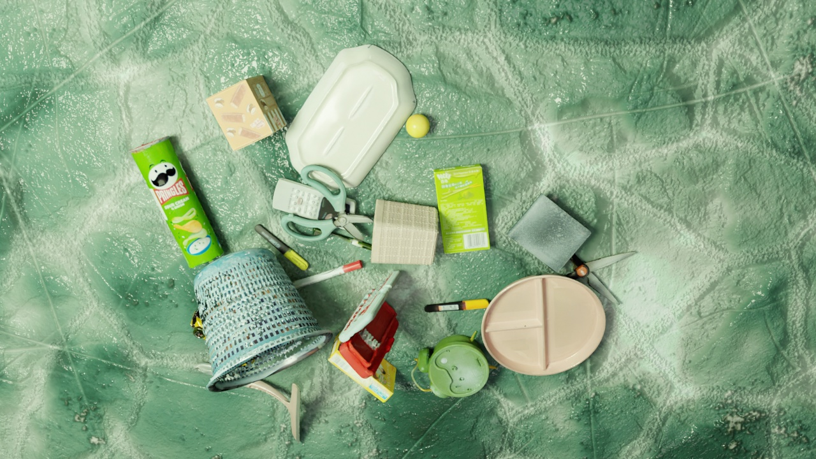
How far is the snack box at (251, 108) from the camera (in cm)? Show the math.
Opposite edges: (219, 126), (274, 98)
True size ≈ 10.3 cm
Apparent size = √((274 − 219)² + (126 − 98)²) = 62 px
Focal length ≈ 580 px
Depth = focal length × true size / apparent size = 580 × 10.3 / 62 = 96.4 cm
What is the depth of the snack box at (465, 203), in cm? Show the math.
Opposite edges: (458, 166), (468, 251)
True size ≈ 15.3 cm
Apparent size = √((468 − 458)² + (251 − 166)²) = 86 px
Depth = focal length × true size / apparent size = 580 × 15.3 / 86 = 103.2 cm
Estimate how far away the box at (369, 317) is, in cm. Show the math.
Opposite edges: (399, 271), (345, 359)
True size ≈ 18.2 cm
Apparent size = √((399 − 345)² + (359 − 271)²) = 103 px
Depth = focal length × true size / apparent size = 580 × 18.2 / 103 = 102.5 cm
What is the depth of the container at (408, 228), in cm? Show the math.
Opposite edges: (372, 231), (438, 231)
True size ≈ 11.6 cm
Apparent size = 438 − 372 = 66 px
Depth = focal length × true size / apparent size = 580 × 11.6 / 66 = 101.9 cm
